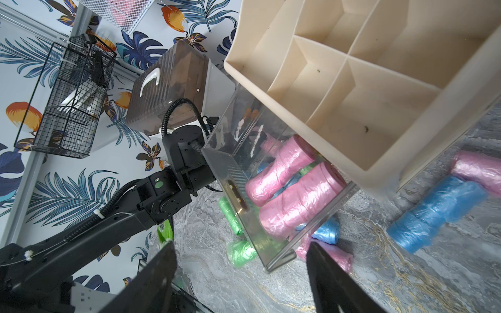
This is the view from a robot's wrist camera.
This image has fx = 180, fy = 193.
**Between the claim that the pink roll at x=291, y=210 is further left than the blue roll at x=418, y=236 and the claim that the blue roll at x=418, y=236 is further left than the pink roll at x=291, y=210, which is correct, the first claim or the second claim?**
the first claim

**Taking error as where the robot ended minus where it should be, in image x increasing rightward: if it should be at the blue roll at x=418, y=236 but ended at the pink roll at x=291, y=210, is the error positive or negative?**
negative

